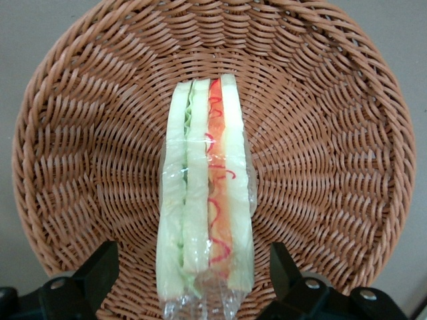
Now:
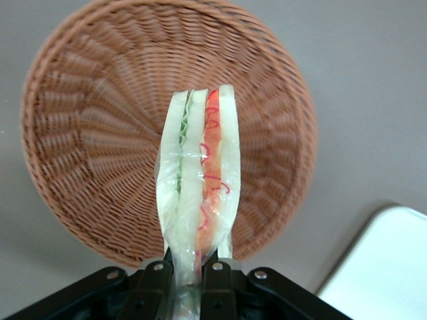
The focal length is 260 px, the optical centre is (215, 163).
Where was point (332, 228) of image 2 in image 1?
[393, 293]
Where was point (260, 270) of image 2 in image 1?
on the gripper
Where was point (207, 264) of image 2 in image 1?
on the gripper
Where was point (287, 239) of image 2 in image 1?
hidden
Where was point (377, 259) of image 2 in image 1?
out of view
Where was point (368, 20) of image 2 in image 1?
out of view
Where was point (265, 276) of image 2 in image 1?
on the gripper
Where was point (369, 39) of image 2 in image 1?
out of view
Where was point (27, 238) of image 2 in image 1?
out of view
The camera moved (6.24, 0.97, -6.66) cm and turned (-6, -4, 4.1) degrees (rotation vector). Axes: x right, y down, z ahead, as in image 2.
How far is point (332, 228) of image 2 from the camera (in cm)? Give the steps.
Match in image 1: (393, 293)
Lens distortion: small
With the camera's turn undone = (393, 293) rotated by (6, 4, -4.1) degrees = (420, 253)
Parallax in x = 420 − 332 = 88 px
Pixels from centre = 420 − 215 = 205 px
Depth = (focal length × move right − pixels from centre × move ahead) / parallax = (260 × 6.24 − 205 × (-6.66)) / 88 = (1622.4 − (-1365.3)) / 88 = 2987.7 / 88 = 34.0 cm
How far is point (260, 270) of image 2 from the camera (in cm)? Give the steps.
Match in image 1: it moves with the camera, so can't triangulate
Depth ≈ 11.1 cm
